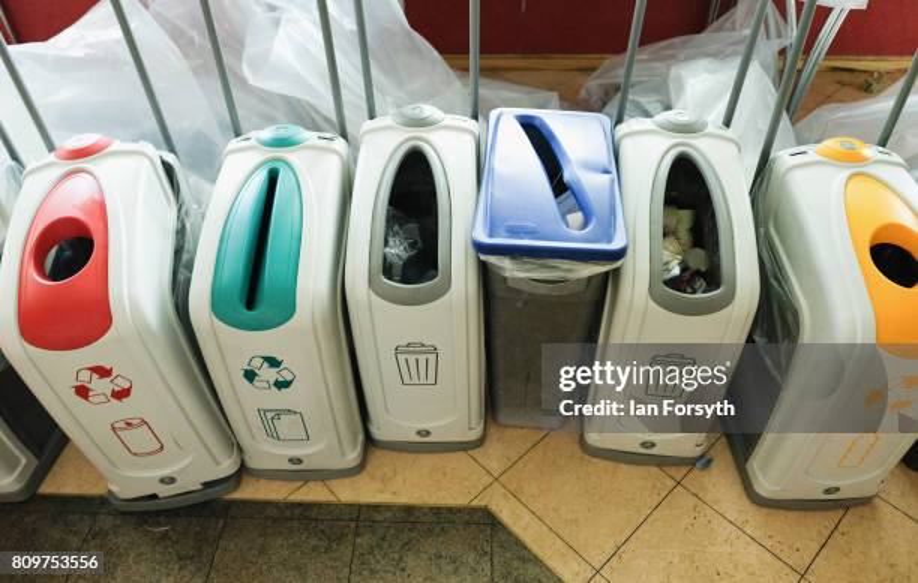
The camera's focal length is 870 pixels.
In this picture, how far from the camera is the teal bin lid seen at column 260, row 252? 1.82 metres
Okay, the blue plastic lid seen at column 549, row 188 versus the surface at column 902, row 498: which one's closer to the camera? the blue plastic lid seen at column 549, row 188
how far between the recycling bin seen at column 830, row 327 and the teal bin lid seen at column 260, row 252 1.14 metres
